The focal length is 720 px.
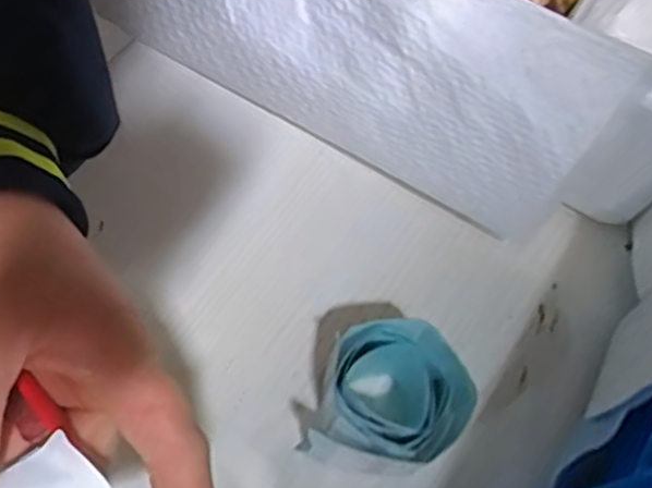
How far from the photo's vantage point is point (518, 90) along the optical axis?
293 millimetres

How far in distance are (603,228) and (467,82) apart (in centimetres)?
11.8

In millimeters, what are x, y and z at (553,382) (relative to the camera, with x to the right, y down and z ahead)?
(91, 55, 336)

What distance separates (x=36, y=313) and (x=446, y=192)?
0.20 metres

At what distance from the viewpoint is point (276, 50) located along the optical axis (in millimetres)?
333

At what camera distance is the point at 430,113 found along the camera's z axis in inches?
12.26

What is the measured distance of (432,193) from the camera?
34.6 cm

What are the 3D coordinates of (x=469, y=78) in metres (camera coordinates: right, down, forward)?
(0.056, -0.067, 0.297)

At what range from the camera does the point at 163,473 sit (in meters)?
0.21

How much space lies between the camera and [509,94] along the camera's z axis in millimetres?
294

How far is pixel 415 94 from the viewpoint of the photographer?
12.23 inches

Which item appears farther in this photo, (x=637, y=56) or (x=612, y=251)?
(x=612, y=251)

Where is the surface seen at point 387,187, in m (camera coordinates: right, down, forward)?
(0.029, -0.030, 0.373)

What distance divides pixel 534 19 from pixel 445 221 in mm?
109

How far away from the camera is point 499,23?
0.963 ft

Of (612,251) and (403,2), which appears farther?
(612,251)

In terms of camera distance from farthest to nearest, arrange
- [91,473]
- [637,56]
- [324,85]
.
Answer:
[324,85] > [637,56] > [91,473]

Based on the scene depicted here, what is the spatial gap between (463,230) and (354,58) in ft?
0.34

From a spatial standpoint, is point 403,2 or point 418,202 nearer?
point 403,2

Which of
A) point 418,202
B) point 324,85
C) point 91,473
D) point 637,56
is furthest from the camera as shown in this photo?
point 418,202

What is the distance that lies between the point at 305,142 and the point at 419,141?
7.6 centimetres

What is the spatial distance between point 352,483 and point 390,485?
0.049 ft

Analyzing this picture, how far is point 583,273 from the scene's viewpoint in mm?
363
